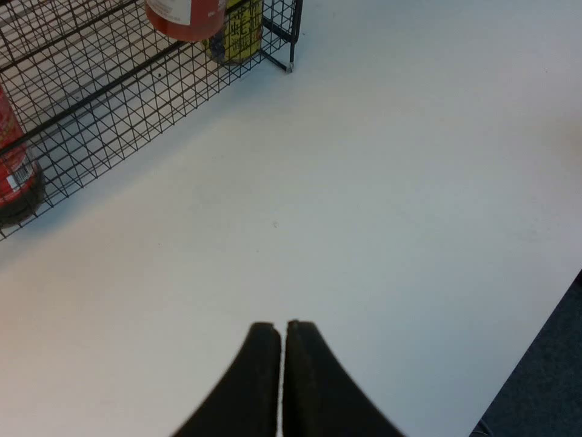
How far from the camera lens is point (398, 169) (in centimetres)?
52.2

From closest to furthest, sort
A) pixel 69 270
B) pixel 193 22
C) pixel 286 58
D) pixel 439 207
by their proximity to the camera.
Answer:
pixel 193 22, pixel 69 270, pixel 439 207, pixel 286 58

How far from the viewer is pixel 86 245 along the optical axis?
0.44m

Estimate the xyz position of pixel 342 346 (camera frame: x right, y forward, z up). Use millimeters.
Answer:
(40, 420, -98)

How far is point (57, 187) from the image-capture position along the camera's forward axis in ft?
1.54

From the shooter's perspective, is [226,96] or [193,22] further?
[226,96]

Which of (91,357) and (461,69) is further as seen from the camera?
(461,69)

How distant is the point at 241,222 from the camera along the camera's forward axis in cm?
47.1

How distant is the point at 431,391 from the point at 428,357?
0.03 m

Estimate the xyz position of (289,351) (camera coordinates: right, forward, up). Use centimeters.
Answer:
(0.0, 10.0, -2.5)

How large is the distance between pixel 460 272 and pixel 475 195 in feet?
0.28

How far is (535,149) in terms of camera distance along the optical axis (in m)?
0.56

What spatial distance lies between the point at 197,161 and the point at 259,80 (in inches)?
4.92

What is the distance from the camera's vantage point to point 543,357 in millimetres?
1358

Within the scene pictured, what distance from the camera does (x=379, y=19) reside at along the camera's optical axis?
25.38 inches

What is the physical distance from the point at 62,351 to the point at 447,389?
11.21 inches

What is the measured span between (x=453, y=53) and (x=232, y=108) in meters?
0.27

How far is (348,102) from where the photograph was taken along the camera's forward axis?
0.56 metres

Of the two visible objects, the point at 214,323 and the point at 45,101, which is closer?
the point at 214,323

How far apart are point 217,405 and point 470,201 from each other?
46.7cm

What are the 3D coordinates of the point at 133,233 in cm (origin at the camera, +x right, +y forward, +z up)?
(-13.2, 45.3, -1.3)

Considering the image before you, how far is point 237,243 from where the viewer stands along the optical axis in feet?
1.51

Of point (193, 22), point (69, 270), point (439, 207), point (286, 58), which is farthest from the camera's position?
point (286, 58)
